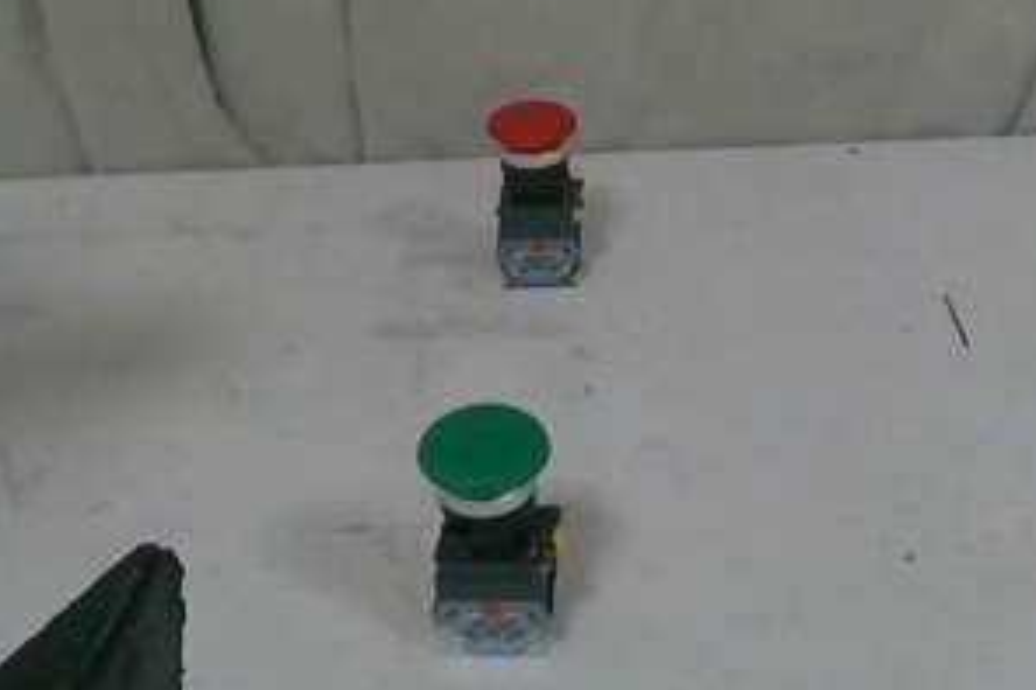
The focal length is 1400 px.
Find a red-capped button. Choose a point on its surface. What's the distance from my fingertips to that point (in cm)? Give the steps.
Where the fingertips would meet: pixel (696, 551), depth ≈ 10.0 cm
Red-capped button: pixel (533, 124), depth ≈ 58.1 cm
Ahead = object depth - fingertip depth = 58.1 - 10.0 = 48.1 cm
Right of the fingertips ≈ -3.0 cm
Down from the fingertips ≈ -7.0 cm
Distance = √(ahead² + right² + down²) = √(48.1² + (-3.0)² + (-7.0)²) = 48.7 cm
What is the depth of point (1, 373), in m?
0.572
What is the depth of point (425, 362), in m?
0.569
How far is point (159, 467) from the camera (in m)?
0.517
